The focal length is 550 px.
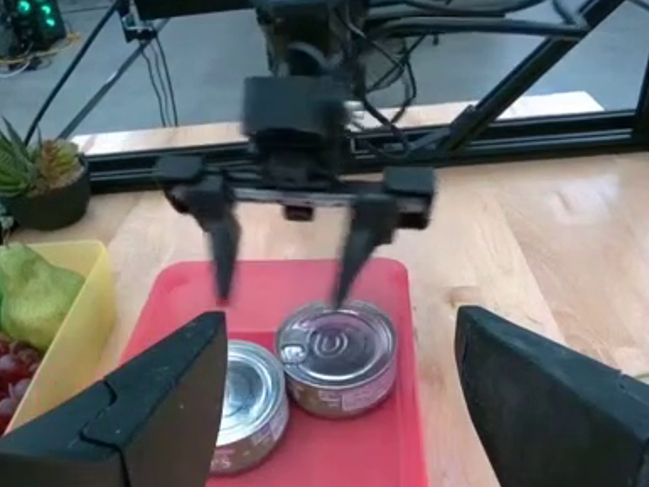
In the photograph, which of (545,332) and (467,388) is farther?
(545,332)

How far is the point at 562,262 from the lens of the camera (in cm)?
48.5

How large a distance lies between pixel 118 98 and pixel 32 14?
1.537 m

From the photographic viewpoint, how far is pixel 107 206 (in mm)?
618

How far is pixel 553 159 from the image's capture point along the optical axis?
0.625 m

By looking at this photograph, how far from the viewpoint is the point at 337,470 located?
1.125 ft

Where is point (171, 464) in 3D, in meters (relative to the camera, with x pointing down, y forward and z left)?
(0.030, 0.072, 0.021)

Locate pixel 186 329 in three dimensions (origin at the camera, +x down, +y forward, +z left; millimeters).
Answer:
(15, 95, 24)

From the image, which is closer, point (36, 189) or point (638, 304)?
point (638, 304)

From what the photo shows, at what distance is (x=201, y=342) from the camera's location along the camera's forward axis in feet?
0.289

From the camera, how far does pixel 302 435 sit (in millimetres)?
364

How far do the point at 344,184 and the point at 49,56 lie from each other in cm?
442.0

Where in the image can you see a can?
(334,351)

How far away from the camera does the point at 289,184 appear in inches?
13.83

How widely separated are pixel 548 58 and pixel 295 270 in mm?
350

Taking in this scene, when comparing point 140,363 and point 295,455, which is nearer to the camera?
point 140,363

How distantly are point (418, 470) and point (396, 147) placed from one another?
0.390 metres

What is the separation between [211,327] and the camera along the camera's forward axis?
9.4 cm
